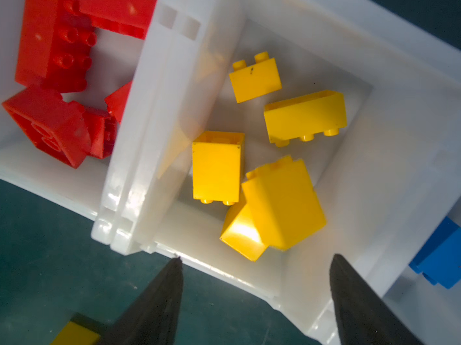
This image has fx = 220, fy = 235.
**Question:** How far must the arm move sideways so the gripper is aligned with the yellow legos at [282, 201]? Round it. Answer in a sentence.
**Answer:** The off-center distance of the yellow legos at [282, 201] from the gripper centerline is 2cm right.

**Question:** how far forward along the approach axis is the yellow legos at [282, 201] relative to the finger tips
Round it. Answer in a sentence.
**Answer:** The gripper's remaining advance to be level with the yellow legos at [282, 201] is 3cm.

